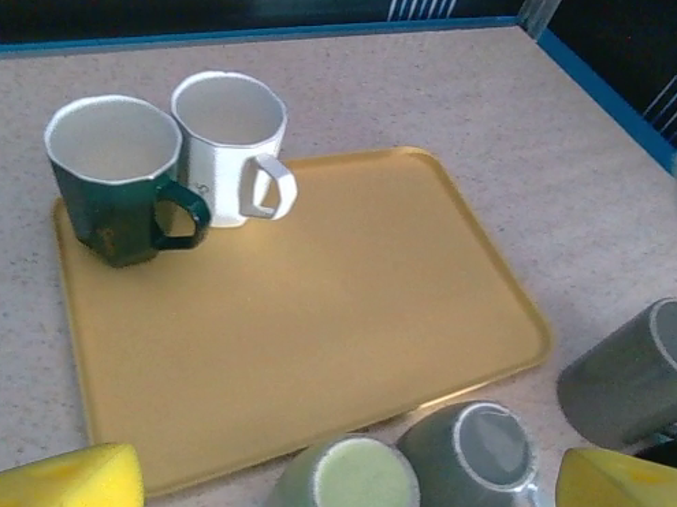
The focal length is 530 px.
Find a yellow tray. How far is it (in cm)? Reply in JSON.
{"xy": [302, 328], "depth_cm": 42.8}
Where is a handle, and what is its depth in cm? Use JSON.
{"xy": [266, 163], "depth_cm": 38.2}
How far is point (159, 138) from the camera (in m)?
0.366
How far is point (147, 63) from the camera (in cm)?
57.4
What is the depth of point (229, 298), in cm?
42.7
